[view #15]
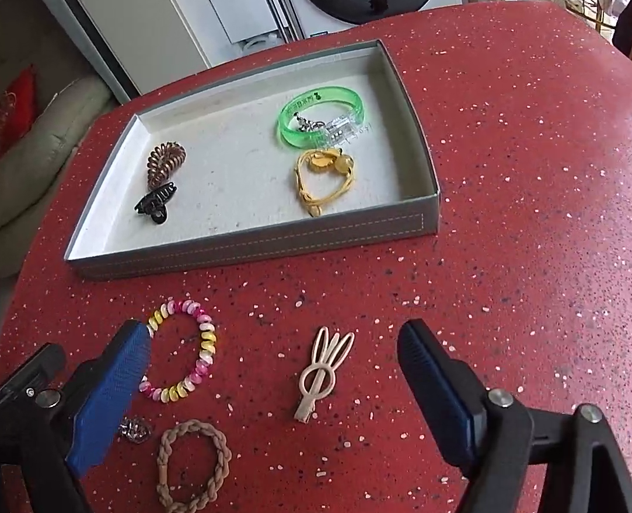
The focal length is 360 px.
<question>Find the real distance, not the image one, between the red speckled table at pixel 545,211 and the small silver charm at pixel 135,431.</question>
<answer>301 millimetres</answer>
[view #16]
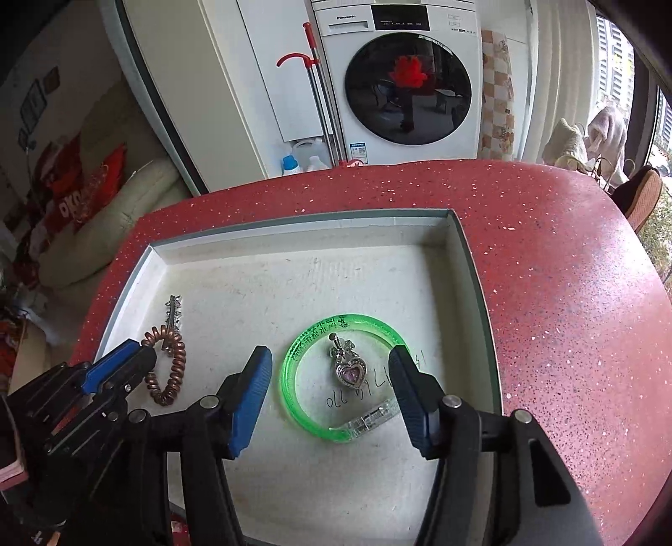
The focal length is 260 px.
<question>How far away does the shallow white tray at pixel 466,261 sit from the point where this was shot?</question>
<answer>143 millimetres</answer>
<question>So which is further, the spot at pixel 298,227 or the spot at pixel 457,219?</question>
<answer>the spot at pixel 298,227</answer>
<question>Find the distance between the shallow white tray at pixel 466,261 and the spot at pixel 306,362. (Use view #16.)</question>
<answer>119 millimetres</answer>
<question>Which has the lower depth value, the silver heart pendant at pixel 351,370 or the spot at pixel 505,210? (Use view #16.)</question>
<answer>the silver heart pendant at pixel 351,370</answer>
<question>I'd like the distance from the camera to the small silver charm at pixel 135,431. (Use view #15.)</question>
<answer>190 millimetres</answer>
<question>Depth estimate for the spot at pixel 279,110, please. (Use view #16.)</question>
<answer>892 millimetres</answer>
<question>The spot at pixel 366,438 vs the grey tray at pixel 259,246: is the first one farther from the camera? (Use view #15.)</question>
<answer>no</answer>
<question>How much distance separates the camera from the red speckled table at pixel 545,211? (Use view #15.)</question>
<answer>203 millimetres</answer>
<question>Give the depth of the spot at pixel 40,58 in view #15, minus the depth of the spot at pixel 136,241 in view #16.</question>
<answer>647 millimetres</answer>
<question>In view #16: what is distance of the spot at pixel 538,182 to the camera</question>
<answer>219 millimetres</answer>
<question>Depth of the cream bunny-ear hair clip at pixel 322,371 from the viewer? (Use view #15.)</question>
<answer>188 millimetres</answer>
